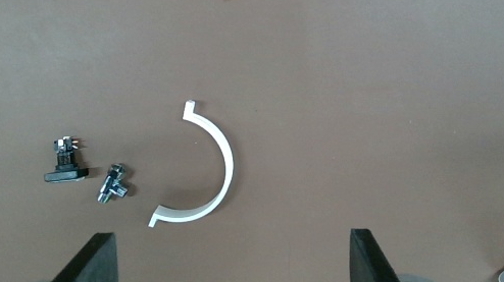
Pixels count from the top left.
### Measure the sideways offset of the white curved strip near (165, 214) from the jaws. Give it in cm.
13 centimeters left.

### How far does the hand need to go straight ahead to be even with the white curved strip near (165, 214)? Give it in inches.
Around 16 inches.

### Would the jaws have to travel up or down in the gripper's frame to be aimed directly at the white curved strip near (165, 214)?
Down.

